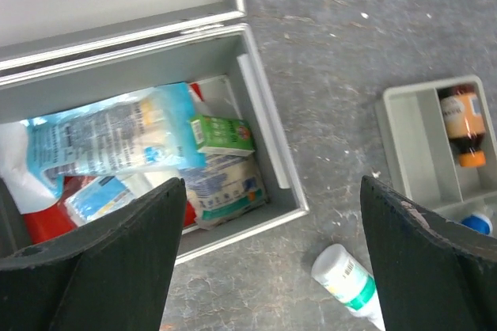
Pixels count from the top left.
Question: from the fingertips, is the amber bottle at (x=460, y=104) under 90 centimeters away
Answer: yep

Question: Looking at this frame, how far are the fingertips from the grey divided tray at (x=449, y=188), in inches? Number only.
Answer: 14.0

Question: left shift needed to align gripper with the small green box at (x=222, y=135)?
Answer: yep

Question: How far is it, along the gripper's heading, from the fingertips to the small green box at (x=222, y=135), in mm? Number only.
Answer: 131

